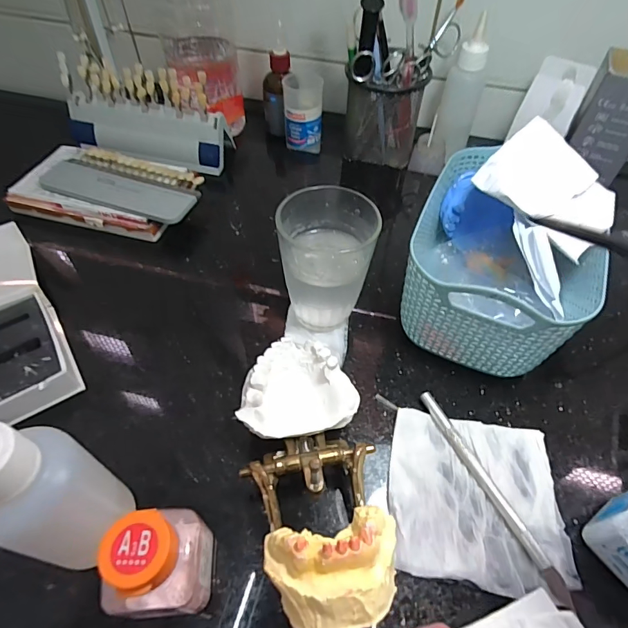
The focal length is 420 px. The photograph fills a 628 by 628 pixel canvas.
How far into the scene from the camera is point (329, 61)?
0.530 metres

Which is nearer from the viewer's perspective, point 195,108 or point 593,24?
point 195,108

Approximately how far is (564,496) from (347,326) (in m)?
0.180

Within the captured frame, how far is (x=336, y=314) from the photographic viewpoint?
1.006 feet

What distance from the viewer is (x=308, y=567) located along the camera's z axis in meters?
0.170

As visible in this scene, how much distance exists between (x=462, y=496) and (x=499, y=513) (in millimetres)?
22

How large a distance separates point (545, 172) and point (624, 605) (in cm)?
26.1

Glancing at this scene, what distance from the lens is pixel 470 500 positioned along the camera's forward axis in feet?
0.843

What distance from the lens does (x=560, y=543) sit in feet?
0.791

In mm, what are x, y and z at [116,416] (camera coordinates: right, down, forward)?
(-133, 69, 284)

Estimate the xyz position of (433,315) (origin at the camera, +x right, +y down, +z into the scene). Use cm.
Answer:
(7.9, 0.1, 28.0)

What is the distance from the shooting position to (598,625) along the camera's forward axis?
221 millimetres

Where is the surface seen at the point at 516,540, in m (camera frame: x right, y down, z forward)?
(0.117, 0.131, 0.243)

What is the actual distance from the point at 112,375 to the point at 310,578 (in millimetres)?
206

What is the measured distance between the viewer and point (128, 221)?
38.1cm

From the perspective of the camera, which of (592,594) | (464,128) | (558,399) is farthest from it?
(464,128)

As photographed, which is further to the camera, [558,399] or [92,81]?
[92,81]

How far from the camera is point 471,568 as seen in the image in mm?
233

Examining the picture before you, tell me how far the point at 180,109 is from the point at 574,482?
1.528 ft

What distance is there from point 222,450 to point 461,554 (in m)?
0.155

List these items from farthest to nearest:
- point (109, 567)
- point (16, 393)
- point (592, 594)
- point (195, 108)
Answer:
point (195, 108)
point (16, 393)
point (592, 594)
point (109, 567)

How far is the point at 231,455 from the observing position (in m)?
0.272

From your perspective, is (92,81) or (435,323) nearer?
(435,323)
